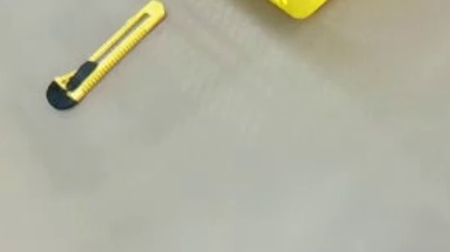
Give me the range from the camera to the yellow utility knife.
about 22.0 inches
